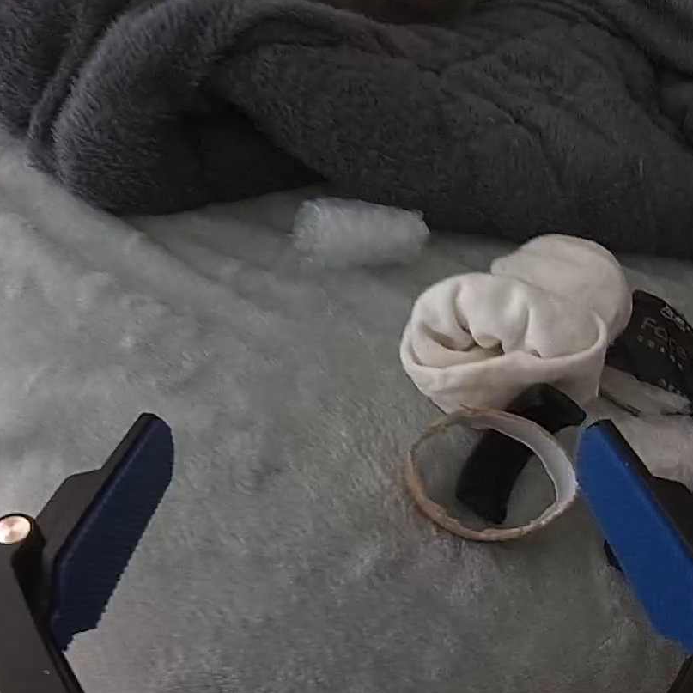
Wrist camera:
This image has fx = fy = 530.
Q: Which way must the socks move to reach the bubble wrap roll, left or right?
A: Left.
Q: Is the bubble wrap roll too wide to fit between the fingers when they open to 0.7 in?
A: Yes.
